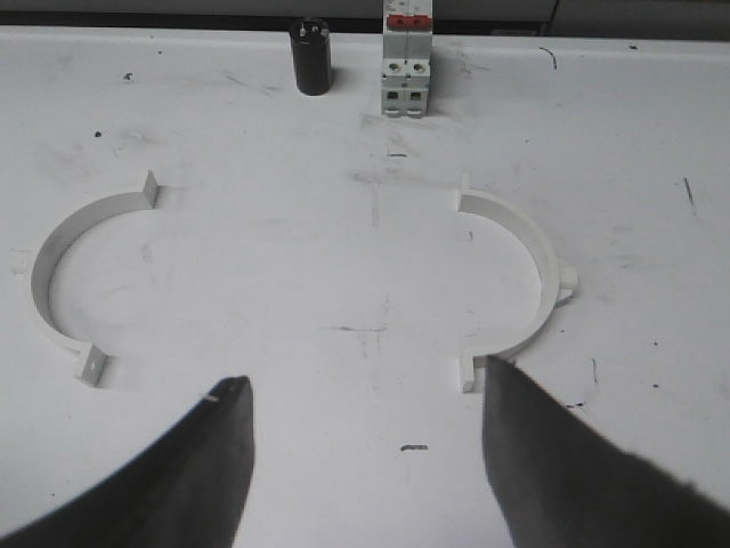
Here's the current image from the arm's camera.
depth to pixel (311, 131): 44 centimeters
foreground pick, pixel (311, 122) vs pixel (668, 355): pixel (668, 355)
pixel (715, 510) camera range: 7 centimeters
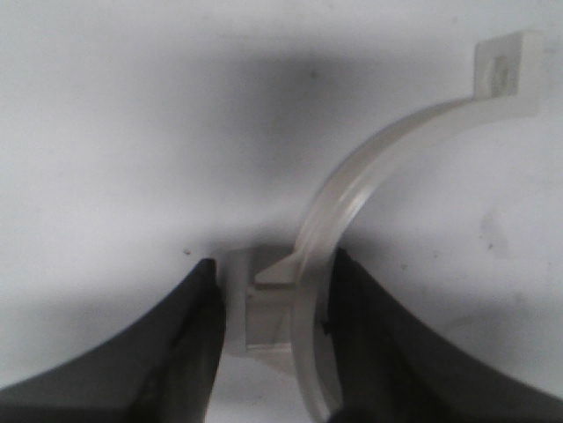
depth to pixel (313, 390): 13 centimeters
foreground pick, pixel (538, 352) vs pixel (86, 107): pixel (86, 107)
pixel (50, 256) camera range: 12 centimeters
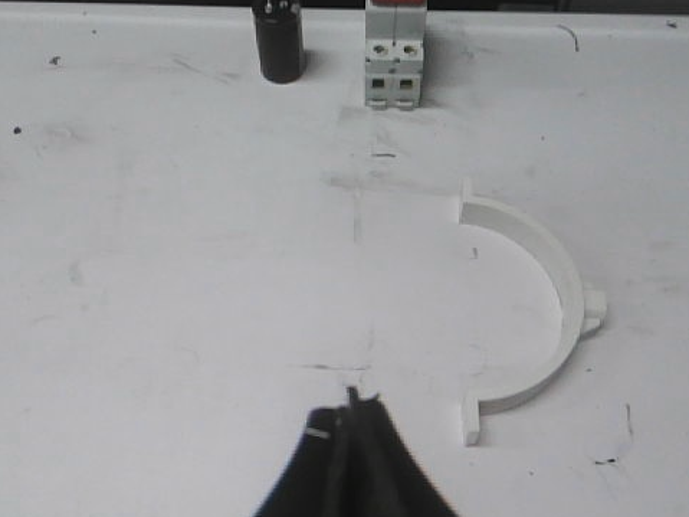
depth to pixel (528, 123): 45 centimeters
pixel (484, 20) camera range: 50 centimeters
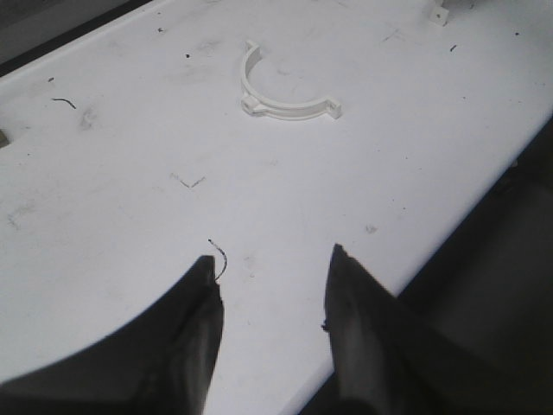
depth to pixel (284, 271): 37 centimeters
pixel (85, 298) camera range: 36 centimeters
